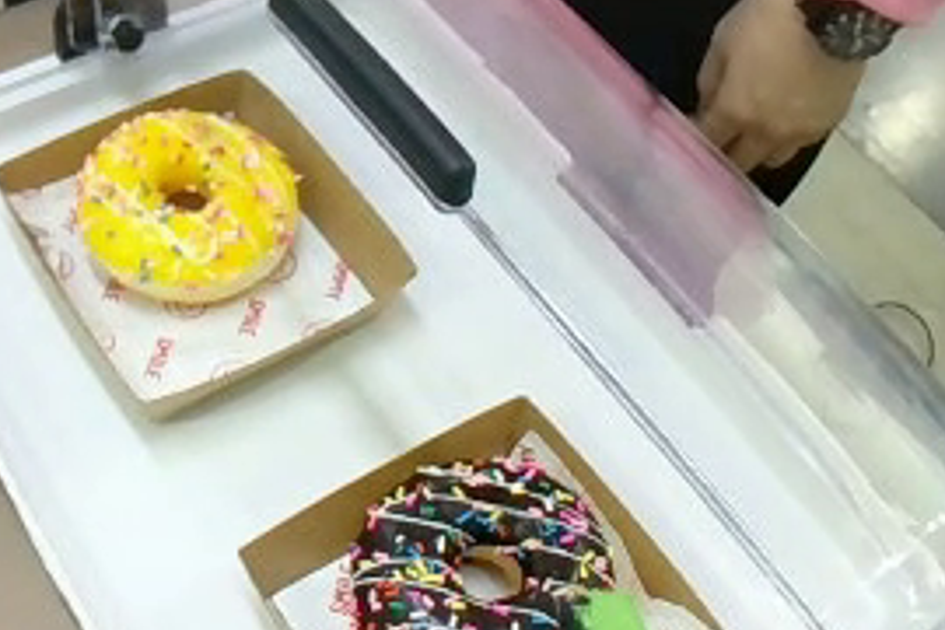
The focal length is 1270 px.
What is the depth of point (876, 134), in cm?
179.7
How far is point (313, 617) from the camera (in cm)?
44.4
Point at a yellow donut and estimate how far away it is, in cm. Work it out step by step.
Position in the image: (190, 201)
Endpoints: (82, 196), (298, 218)
Size in the image = sqrt((298 - 82)**2 + (218 - 196)**2) = 217 px
True size ~ 9.1 cm
Depth = focal length * true size / size in the image = 1270 * 9.1 / 217 = 53.3 cm
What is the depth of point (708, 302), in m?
0.34
